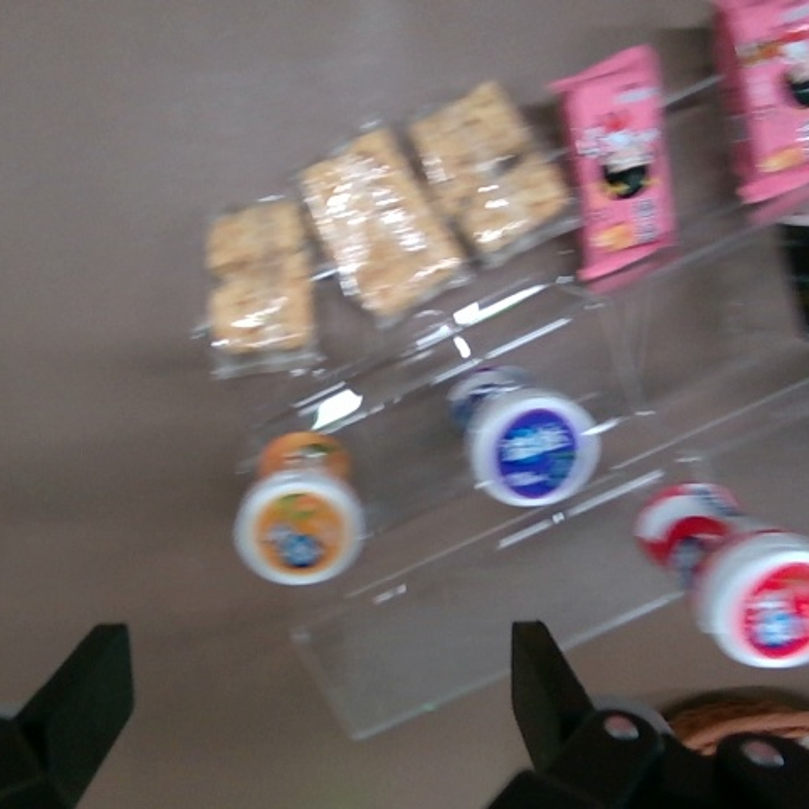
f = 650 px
Is the breadth of the lid at 299,530 smaller than 3 cm? No.
I want to know how far the lid at 299,530 is from the camera. 30.7 cm.
